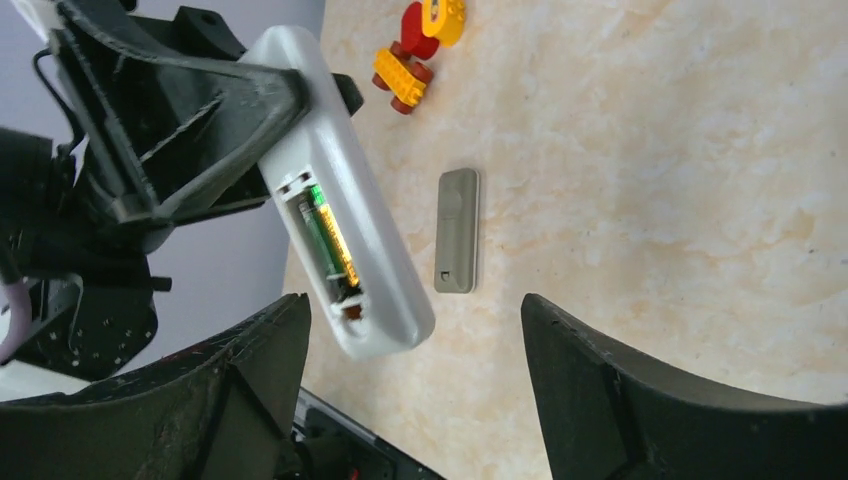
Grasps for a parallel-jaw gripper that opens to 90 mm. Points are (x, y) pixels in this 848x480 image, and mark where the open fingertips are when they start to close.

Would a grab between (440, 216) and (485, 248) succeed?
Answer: Yes

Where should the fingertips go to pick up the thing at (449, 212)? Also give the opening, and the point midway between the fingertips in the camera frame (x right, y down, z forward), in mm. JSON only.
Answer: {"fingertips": [[433, 250], [491, 235]], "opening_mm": 82, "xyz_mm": [39, 0, 463]}

